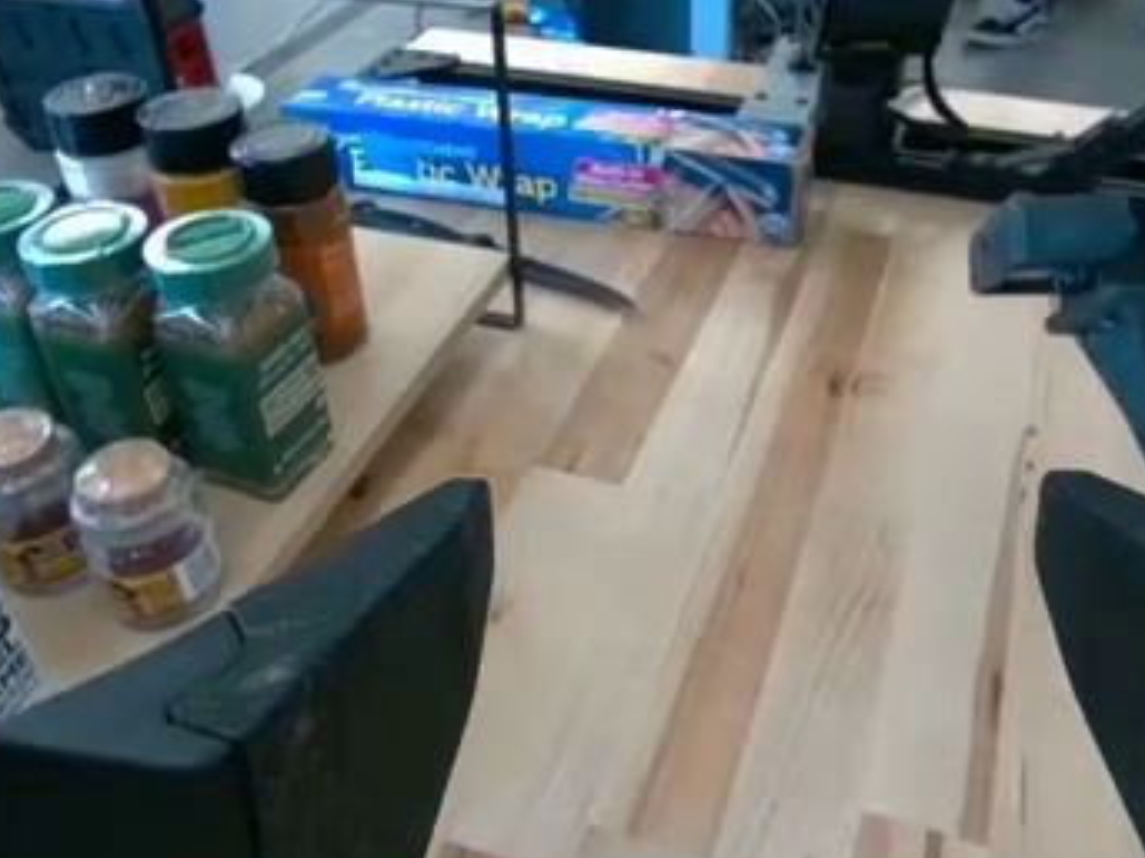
Question: Tapping the green-lidded jar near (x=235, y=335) on its right edge sends it which way, away from the centre or toward the centre of the image? Format: JSON
Answer: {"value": "away from the centre"}

Question: If this photo were printed as a transparency, would the green-lidded jar appear on the right or left when viewed face-down? Format: JSON
Answer: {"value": "right"}

